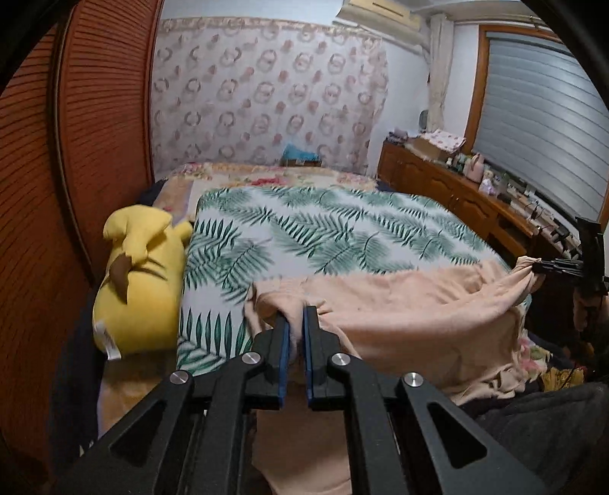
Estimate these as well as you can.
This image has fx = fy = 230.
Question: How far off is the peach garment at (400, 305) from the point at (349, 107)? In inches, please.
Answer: Just about 86.7 inches.

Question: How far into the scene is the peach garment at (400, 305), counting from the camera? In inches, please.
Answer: Roughly 10.3 inches from the viewpoint.

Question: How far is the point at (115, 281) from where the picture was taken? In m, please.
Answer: Roughly 0.310 metres.

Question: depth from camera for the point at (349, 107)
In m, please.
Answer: Roughly 1.863 metres from the viewpoint.

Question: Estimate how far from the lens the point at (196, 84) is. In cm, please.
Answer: The camera is 148.6 centimetres from the point at (196, 84).

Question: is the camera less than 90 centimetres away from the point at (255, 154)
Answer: No

